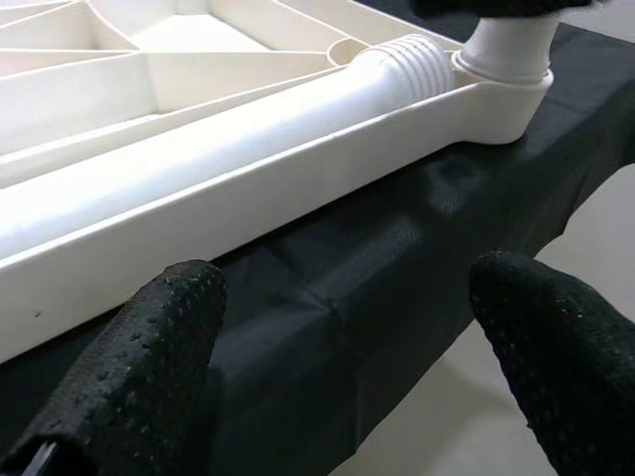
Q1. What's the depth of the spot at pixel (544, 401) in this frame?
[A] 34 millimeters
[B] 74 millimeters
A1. [B]

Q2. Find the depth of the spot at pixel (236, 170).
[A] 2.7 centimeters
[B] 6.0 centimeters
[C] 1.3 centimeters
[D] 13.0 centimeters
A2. [D]

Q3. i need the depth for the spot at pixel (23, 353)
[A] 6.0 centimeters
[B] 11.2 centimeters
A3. [B]

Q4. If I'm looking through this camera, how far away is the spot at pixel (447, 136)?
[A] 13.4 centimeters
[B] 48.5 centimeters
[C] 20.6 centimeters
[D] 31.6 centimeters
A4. [C]

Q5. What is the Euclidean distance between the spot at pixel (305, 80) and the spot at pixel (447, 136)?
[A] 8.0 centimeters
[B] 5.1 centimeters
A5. [A]

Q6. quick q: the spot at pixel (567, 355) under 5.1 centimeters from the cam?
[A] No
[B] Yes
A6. [A]

